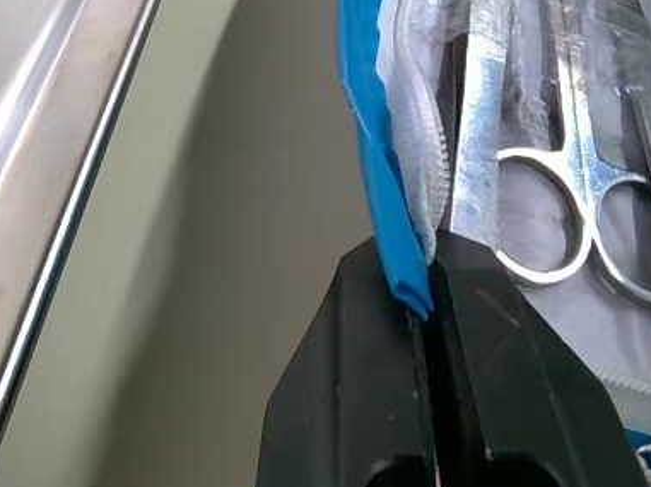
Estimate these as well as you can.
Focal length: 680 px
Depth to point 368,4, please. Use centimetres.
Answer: Approximately 10.0 cm.
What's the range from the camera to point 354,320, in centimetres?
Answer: Maybe 7.3 cm.
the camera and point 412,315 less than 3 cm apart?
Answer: No.
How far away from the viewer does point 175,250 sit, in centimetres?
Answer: Roughly 11.7 cm from the viewpoint.
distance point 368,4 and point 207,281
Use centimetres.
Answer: Looks like 5.2 cm.
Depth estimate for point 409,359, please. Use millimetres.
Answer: 68 mm from the camera.
